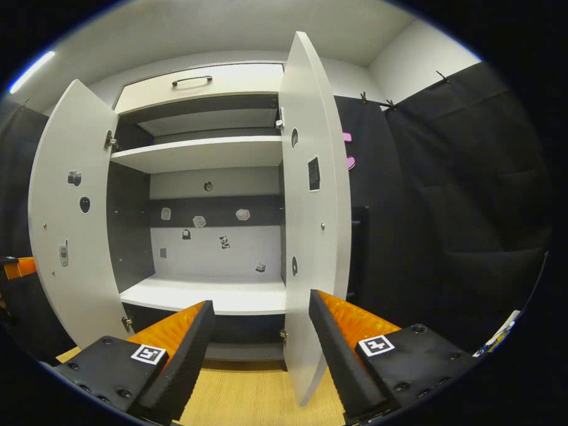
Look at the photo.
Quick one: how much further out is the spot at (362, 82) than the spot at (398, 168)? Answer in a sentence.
Seen from the camera, the spot at (362, 82) lies further off than the spot at (398, 168) by about 33.2 centimetres.
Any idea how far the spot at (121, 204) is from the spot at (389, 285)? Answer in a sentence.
The real-world distance between the spot at (121, 204) and the spot at (389, 285) is approximately 130.6 centimetres.
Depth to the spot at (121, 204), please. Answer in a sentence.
Judging by eye, the spot at (121, 204) is 45.9 centimetres from the camera.
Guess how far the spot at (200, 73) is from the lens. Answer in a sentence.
The range from the camera to the spot at (200, 73) is 39.9 centimetres.
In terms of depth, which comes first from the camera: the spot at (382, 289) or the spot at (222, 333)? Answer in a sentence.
The spot at (382, 289) and the spot at (222, 333) differ in depth, and the closer of them is the spot at (222, 333).
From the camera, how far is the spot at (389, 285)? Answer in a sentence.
Looking through the camera, the spot at (389, 285) is about 94.8 centimetres away.
